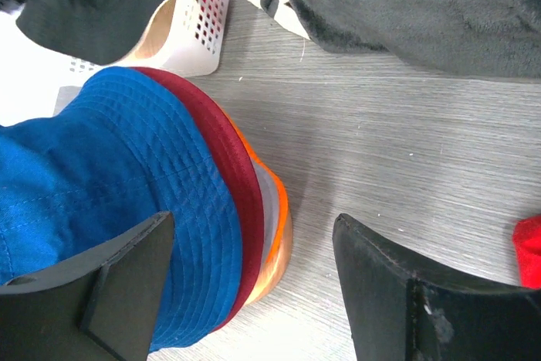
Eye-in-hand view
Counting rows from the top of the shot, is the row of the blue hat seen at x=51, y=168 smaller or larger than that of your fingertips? Smaller.
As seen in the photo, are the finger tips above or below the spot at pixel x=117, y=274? Above.
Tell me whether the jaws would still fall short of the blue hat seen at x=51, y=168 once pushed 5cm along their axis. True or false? False.
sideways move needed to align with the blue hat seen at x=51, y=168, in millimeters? 98mm left.
